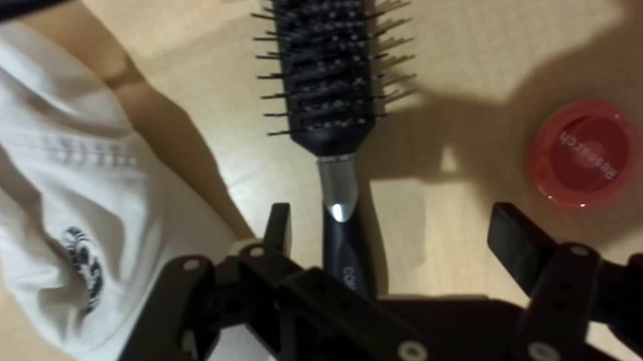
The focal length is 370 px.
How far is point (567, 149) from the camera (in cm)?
18.4
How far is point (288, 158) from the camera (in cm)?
20.4
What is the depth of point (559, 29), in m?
0.179
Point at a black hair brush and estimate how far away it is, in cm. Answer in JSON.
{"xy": [328, 85], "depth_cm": 17.1}
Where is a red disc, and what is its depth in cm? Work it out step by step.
Pixel: (582, 153)
Opposite edges: (554, 201), (615, 107)
Size in the image = sqrt((615 - 554)^2 + (201 - 107)^2) = 112 px
Actual size: about 5.3 cm
Depth = focal length * actual size / size in the image = 370 * 5.3 / 112 = 17.5 cm
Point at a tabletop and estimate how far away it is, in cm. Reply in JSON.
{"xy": [210, 90], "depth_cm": 20.0}
